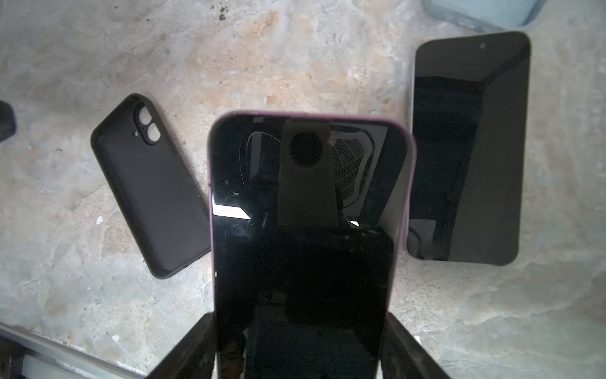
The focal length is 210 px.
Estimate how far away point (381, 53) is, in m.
0.16
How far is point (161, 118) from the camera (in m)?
0.20
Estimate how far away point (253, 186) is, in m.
0.07
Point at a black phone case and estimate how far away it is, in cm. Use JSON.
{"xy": [161, 201], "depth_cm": 19.8}
